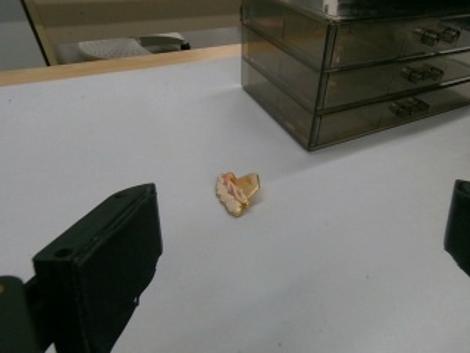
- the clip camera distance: 22 centimeters
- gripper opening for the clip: 3 centimeters
